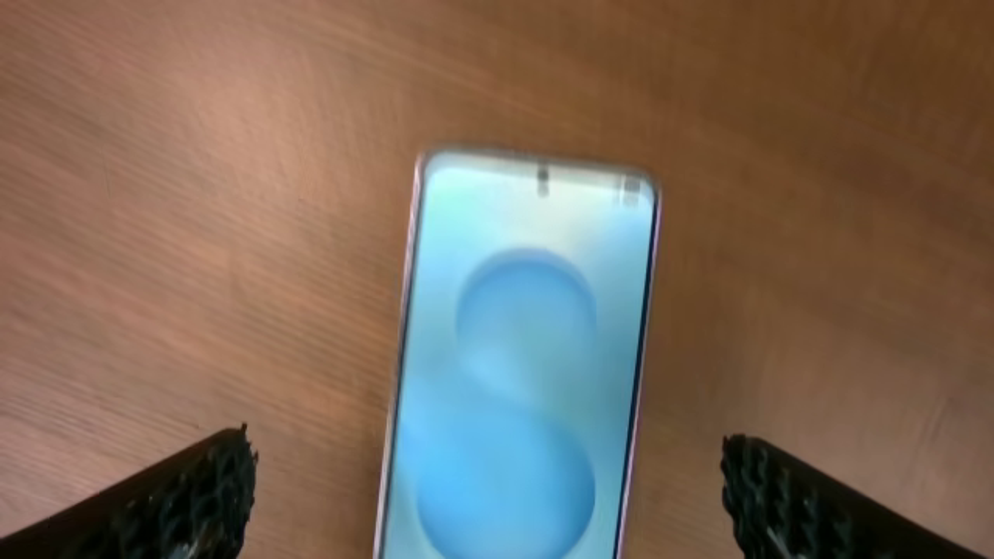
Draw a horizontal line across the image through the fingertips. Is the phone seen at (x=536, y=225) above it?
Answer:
Yes.
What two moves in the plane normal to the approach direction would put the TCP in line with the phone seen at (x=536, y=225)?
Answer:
1.2 centimetres right, then 2.2 centimetres up.
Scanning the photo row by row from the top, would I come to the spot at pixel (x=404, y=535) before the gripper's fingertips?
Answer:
No.
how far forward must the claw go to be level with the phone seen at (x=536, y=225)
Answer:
6.7 centimetres.
